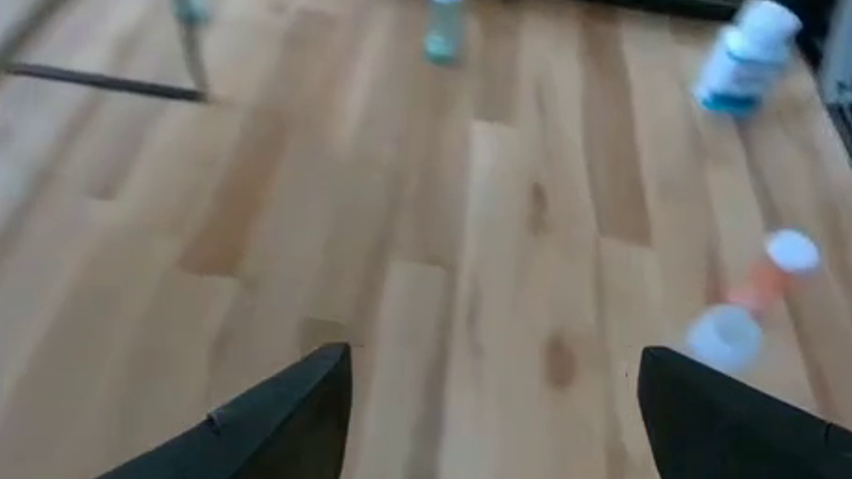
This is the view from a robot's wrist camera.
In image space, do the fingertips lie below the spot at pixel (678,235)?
yes

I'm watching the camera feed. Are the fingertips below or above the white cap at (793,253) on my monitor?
below

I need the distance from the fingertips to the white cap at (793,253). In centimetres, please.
29.9 cm

